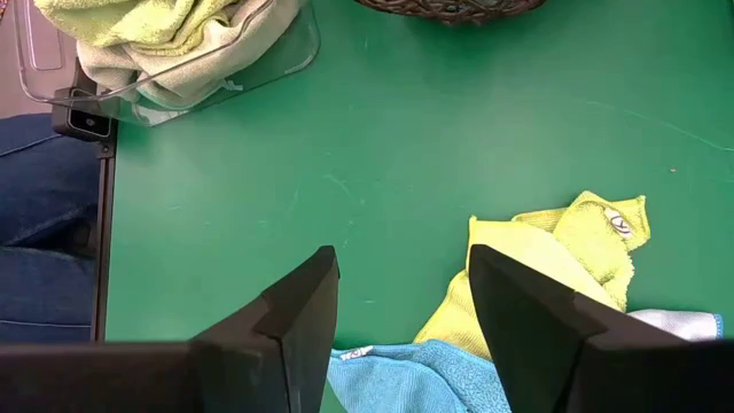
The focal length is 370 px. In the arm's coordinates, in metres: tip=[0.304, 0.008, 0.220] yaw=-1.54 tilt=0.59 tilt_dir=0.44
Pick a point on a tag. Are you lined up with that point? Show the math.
Tag: at (621, 224)
Where the gripper would land: (443, 271)
Offset right in the picture ≈ 0.136 m
Offset up in the picture ≈ 0.036 m
Picture right, in the arm's axes = (cos(yaw), sin(yaw)) = (cos(-1.54), sin(-1.54)) = (0.031, -1.000)
Picture up, in the arm's axes = (-sin(yaw), cos(yaw)) = (1.000, 0.031)
Move = offset right * picture right + offset up * picture up = 0.136 * (0.031, -1.000) + 0.036 * (1.000, 0.031) = (0.040, -0.135) m
Target = tip + move = (0.304, 0.008) + (0.040, -0.135) = (0.344, -0.127) m
Length of the move = sqrt(0.040^2 + (-0.135)^2) = 0.141 m
Lined up (within 0.02 m)? 0.141 >= 0.02, so no
